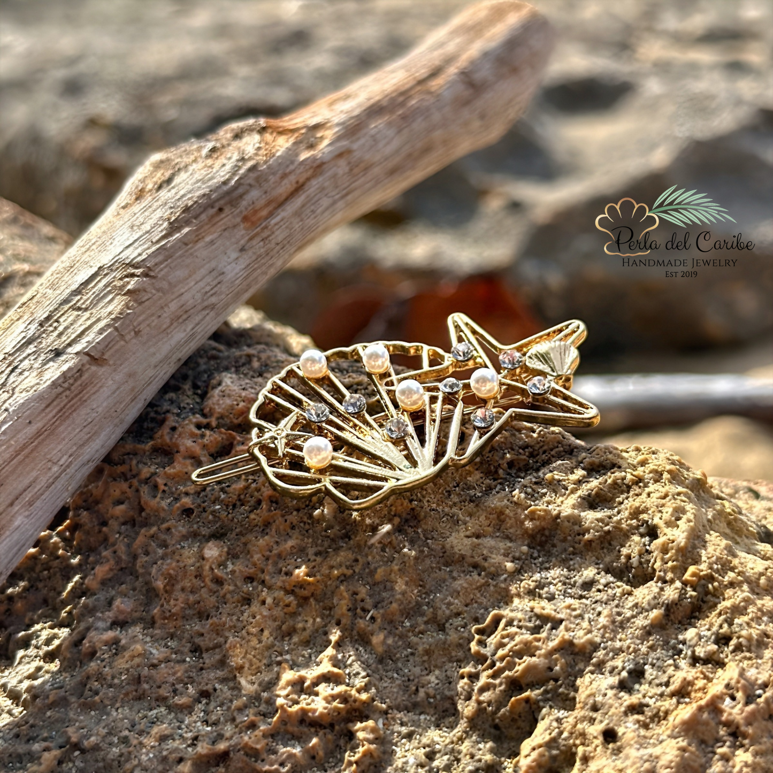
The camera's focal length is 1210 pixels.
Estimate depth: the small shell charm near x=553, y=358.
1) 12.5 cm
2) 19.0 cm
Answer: 2)
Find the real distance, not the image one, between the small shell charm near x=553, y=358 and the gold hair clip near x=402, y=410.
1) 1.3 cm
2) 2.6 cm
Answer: 2)
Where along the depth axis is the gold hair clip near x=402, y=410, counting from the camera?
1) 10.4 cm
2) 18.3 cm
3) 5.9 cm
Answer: 2)
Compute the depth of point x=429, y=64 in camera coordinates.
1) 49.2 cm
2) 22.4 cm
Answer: 2)
